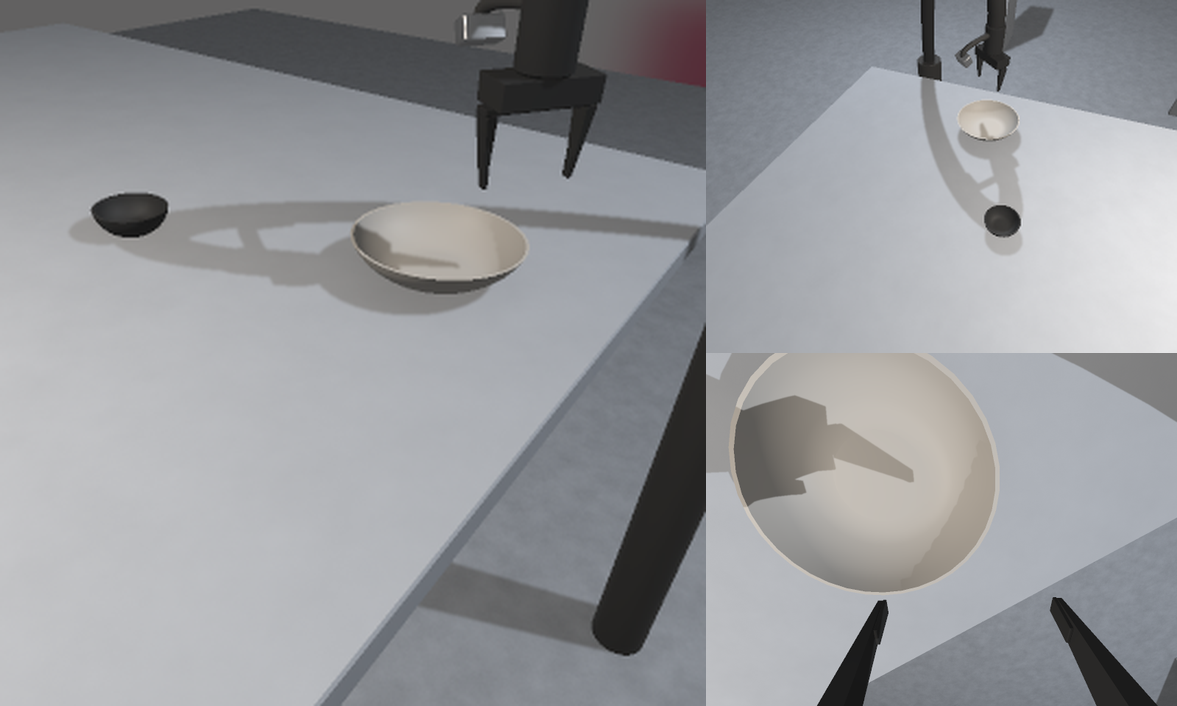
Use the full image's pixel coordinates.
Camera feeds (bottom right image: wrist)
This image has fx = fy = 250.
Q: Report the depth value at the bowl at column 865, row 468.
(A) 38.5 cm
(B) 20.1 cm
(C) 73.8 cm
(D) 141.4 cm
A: (B)
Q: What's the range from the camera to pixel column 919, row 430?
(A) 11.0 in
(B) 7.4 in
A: (B)
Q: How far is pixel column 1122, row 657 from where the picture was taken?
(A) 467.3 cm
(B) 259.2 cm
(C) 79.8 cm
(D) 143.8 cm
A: (D)
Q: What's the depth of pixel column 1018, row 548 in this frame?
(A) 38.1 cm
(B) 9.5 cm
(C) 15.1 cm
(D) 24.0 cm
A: (D)
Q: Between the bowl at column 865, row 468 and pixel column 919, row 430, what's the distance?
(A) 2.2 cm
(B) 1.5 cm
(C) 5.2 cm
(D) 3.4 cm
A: (C)
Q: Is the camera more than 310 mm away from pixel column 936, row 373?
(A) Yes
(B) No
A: (B)
